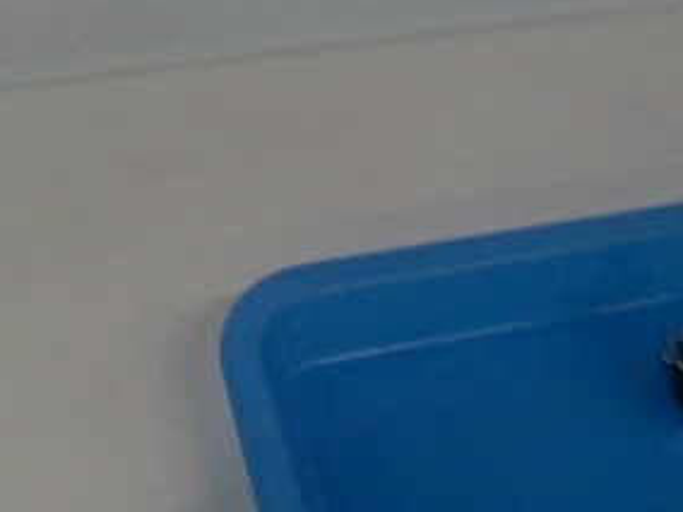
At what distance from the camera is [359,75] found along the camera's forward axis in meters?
0.460

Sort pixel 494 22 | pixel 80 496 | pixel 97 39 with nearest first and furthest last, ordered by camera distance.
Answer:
pixel 80 496 < pixel 97 39 < pixel 494 22

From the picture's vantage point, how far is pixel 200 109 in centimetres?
43.5

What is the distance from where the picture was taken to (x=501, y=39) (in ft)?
1.603

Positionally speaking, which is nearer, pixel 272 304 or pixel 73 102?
pixel 272 304

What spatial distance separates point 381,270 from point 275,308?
42mm

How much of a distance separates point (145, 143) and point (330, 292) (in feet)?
0.427

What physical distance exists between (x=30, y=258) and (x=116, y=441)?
0.296 feet

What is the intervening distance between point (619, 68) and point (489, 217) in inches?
4.90

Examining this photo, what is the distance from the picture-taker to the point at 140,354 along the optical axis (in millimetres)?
346

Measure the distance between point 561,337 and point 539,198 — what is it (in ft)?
0.243

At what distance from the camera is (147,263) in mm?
373

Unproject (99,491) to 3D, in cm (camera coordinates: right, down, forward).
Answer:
(-7.9, 7.8, 31.0)

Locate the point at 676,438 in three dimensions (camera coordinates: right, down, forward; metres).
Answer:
(0.115, 0.064, 0.344)

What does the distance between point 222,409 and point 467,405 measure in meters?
0.086

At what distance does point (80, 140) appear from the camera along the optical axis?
41.5 centimetres

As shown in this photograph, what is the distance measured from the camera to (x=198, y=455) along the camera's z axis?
322mm

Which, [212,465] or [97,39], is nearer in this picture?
[212,465]

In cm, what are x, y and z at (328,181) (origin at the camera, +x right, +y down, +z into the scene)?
(-0.6, -3.1, 41.3)

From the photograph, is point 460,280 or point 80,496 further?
point 460,280

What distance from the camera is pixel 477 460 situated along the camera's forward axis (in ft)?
1.085

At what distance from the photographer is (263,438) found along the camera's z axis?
0.294m

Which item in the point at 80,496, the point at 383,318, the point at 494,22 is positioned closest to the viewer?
the point at 80,496
